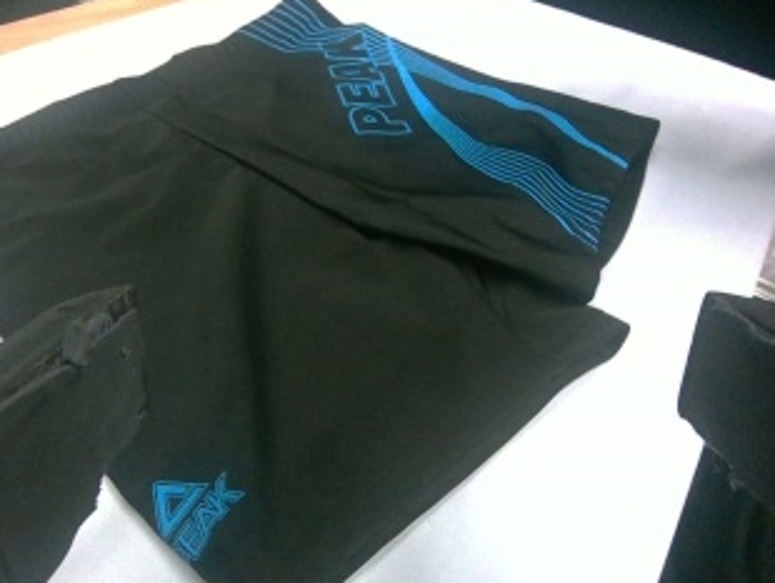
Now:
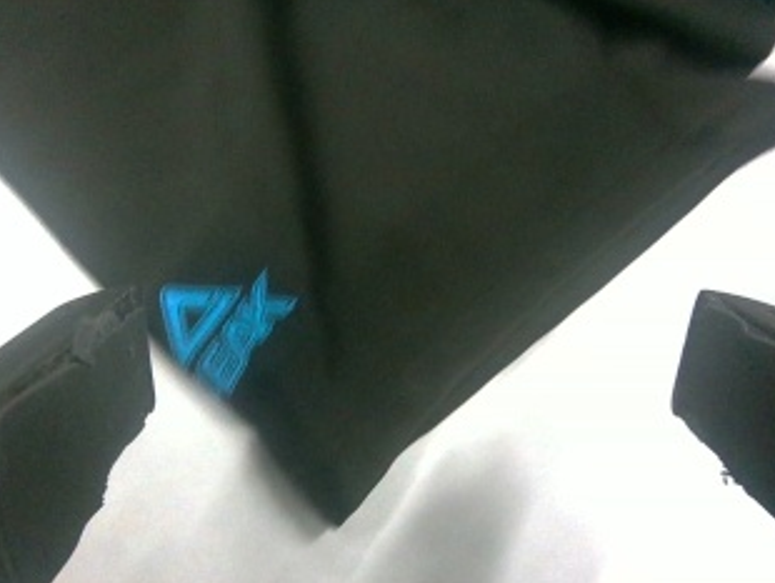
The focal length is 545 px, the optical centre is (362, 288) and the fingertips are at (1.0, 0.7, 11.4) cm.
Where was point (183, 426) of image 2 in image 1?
[155, 580]
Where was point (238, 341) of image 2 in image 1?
[204, 520]
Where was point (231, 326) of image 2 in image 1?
[199, 510]
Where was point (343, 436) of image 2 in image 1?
out of view
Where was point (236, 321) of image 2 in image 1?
[203, 507]
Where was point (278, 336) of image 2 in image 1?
[231, 517]
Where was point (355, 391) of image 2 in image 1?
[284, 559]
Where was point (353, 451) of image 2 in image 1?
out of view
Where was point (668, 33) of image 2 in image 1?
[522, 281]
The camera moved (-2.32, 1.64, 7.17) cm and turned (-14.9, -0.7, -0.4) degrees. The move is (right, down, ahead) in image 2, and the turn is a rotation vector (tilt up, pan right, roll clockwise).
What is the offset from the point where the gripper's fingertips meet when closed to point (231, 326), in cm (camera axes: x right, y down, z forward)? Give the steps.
Same point in image 1: (199, 510)
Lens distortion: small
Corrected for the turn = (199, 510) rotated by (14.9, 0.7, 0.4) degrees = (216, 356)
Shift in y = 356 - 326 = 30 px
Pixels from centre = 356 - 288 = 68 px
Depth = (focal length * move down - pixels from centre * move ahead) / shift = (545 * 1.64 - 68 * 7.17) / 30 = (893.8 - 487.56) / 30 = 406.24 / 30 = 13.5 cm
Right of the camera = (x - centre x) * depth / focal length = (231 - 362) * 13.5 / 545 = -3.2 cm
Down from the camera = (y - centre y) * depth / focal length = (326 - 288) * 13.5 / 545 = 0.9 cm
Offset = (right, down, depth) - fingertips = (-3.2, 0.9, 13.5) - (1.0, 0.7, 11.4) = (-4.2, 0.2, 2.1) cm
Would closing now pinch that exact spot? no
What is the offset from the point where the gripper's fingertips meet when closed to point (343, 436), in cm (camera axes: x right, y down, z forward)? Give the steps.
Same point in image 1: out of view, so can't triangulate
Depth ≈ 12.1 cm
Right of the camera = (x - centre x) * depth / focal length = (343 - 362) * 12.1 / 545 = -0.4 cm
Down from the camera = (y - centre y) * depth / focal length = (436 - 288) * 12.1 / 545 = 3.3 cm
Offset = (right, down, depth) - fingertips = (-0.4, 3.3, 12.1) - (1.0, 0.7, 11.4) = (-1.4, 2.6, 0.7) cm
Would closing now pinch that exact spot? no
